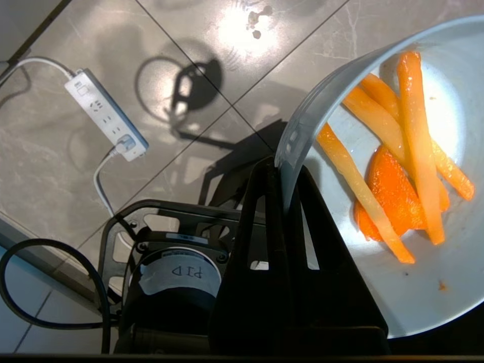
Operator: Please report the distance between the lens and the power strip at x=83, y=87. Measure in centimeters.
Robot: 69.2
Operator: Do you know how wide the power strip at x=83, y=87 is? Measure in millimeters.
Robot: 61
